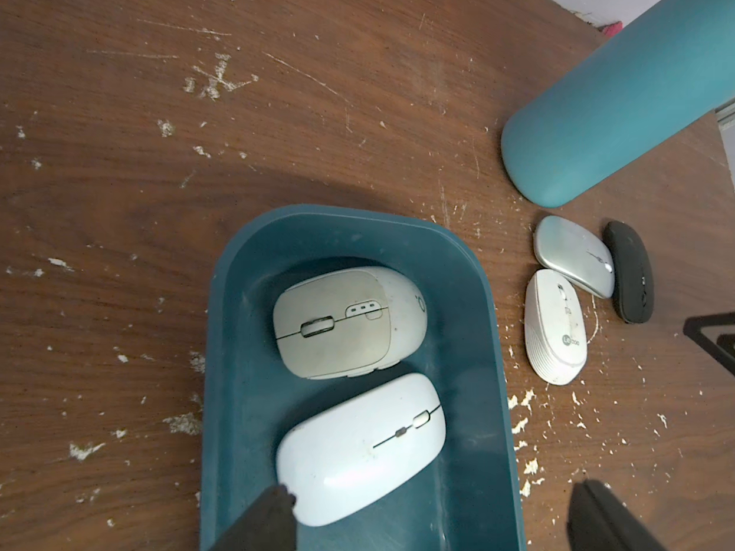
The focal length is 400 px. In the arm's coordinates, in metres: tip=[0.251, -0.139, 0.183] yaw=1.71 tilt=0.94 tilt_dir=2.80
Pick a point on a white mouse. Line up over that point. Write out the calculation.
White mouse: at (368, 444)
Where the gripper would land: (278, 460)
Offset right in the picture ≈ 0.045 m
Offset up in the picture ≈ 0.007 m
Picture right, in the arm's axes = (cos(yaw), sin(yaw)) = (cos(1.71), sin(1.71)) = (-0.139, 0.990)
Picture up, in the arm's axes = (-sin(yaw), cos(yaw)) = (-0.990, -0.139)
Move = offset right × picture right + offset up × picture up = 0.045 × (-0.139, 0.990) + 0.007 × (-0.990, -0.139) = (-0.013, 0.044) m
Target = tip + move = (0.251, -0.139) + (-0.013, 0.044) = (0.238, -0.095) m
Length of the move = √((-0.013)² + 0.044²) = 0.046 m
Already lined up (within 0.02 m)? 0.046 ≥ 0.02, so no
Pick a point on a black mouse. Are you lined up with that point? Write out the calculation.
Black mouse: at (623, 243)
Where the gripper would land: (278, 460)
Offset right in the picture ≈ 0.337 m
Offset up in the picture ≈ 0.192 m
Picture right, in the arm's axes = (cos(yaw), sin(yaw)) = (cos(1.71), sin(1.71)) = (-0.139, 0.990)
Picture up, in the arm's axes = (-sin(yaw), cos(yaw)) = (-0.990, -0.139)
Move = offset right × picture right + offset up × picture up = 0.337 × (-0.139, 0.990) + 0.192 × (-0.990, -0.139) = (-0.237, 0.307) m
Target = tip + move = (0.251, -0.139) + (-0.237, 0.307) = (0.014, 0.168) m
Length of the move = √((-0.237)² + 0.307²) = 0.388 m
Lined up (within 0.02 m)? 0.388 ≥ 0.02, so no
